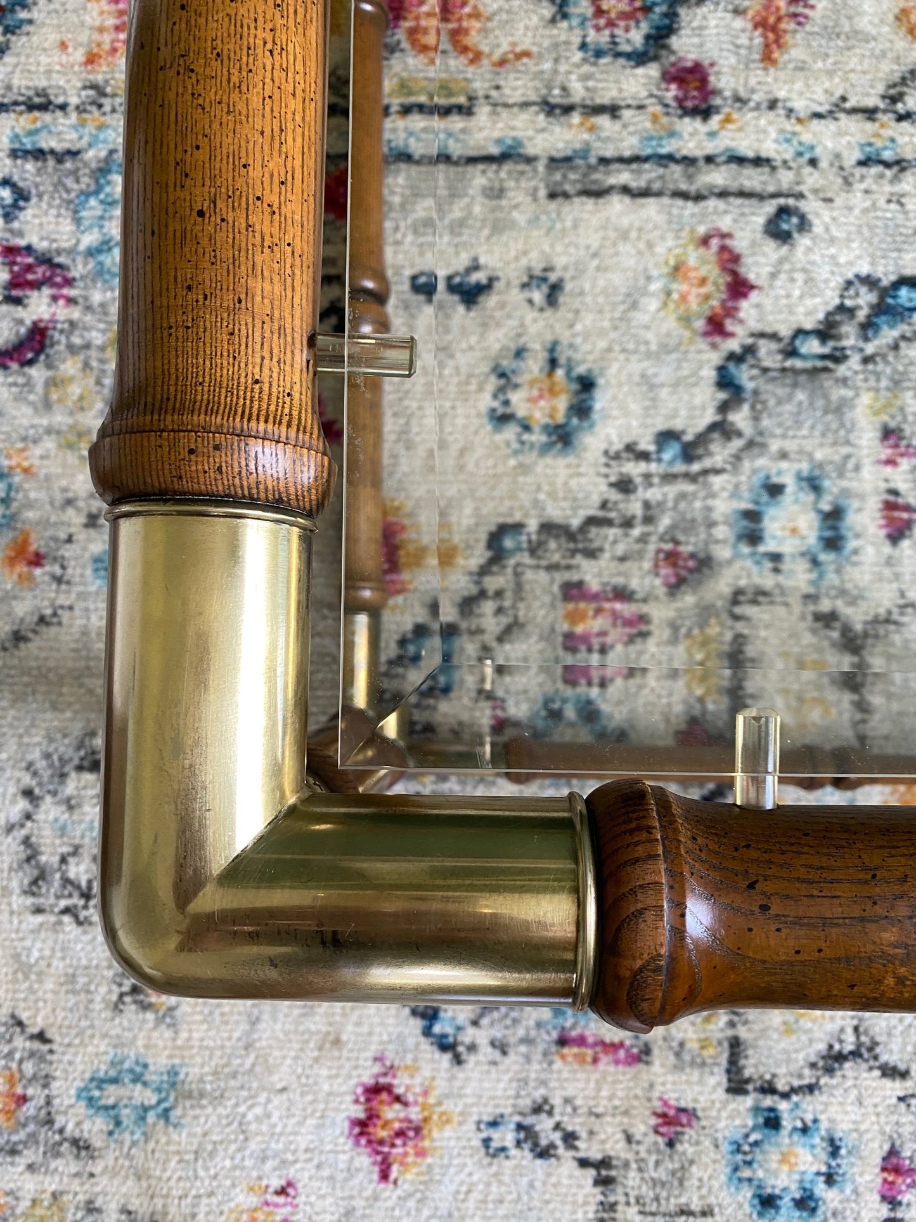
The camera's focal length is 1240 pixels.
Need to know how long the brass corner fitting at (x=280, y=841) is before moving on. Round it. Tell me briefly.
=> The object referred to as the brass corner fitting at (x=280, y=841) is roughly 17 cm long.
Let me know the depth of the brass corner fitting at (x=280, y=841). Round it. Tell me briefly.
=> Measured from the camera, the brass corner fitting at (x=280, y=841) is 32 cm away.
